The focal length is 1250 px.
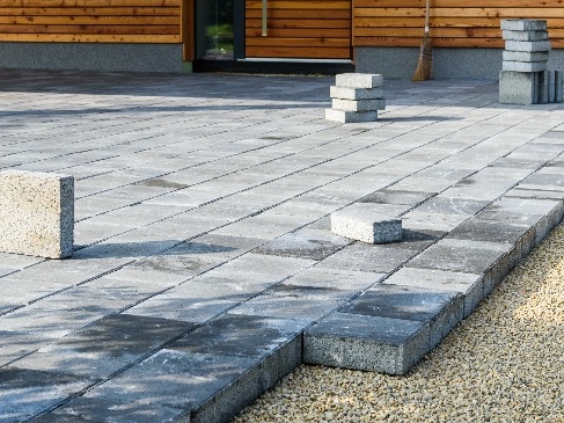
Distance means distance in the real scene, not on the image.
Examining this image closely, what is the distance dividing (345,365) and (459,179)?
3166 millimetres

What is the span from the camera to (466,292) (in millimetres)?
4079

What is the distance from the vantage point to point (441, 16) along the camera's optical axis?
14576 millimetres

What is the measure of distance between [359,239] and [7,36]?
12999mm

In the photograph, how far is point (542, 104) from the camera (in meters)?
11.2

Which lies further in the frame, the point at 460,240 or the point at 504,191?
the point at 504,191

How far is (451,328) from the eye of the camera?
3952 millimetres

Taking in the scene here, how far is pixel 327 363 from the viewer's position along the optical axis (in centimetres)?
354

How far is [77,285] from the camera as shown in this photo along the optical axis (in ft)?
13.3

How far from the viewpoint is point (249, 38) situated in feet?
51.9

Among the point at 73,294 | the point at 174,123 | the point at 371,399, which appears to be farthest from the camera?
the point at 174,123

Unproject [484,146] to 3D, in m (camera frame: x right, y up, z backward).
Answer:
(1.29, 0.41, -7.98)

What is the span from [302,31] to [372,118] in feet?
20.1

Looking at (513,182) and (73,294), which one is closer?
(73,294)

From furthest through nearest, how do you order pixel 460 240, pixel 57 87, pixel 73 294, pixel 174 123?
1. pixel 57 87
2. pixel 174 123
3. pixel 460 240
4. pixel 73 294

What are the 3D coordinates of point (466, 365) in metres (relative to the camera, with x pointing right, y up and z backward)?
(0.53, -0.45, -3.64)

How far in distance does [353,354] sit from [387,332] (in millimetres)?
125

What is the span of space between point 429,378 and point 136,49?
1326cm

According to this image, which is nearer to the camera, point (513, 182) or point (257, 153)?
point (513, 182)

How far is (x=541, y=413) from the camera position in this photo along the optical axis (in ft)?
10.6

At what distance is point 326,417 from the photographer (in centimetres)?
317

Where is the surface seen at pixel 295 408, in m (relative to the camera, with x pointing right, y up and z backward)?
(0.04, -0.51, -3.23)

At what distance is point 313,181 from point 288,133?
2.33 meters
